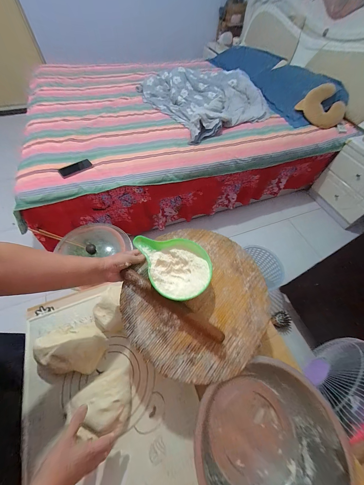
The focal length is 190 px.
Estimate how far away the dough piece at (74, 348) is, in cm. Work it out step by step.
Edges: (32, 348), (107, 348)
Physical span: about 20.0 cm
Apparent span = 107 - 32 = 75 px
Distance = focal length * physical span / apparent span = 190 * 20.0 / 75 = 50.7 cm
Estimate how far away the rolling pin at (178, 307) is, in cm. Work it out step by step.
Edges: (122, 272), (223, 340)
Physical span: about 28.8 cm
Apparent span = sqrt((223 - 122)^2 + (340 - 272)^2) = 122 px
Distance = focal length * physical span / apparent span = 190 * 28.8 / 122 = 44.9 cm
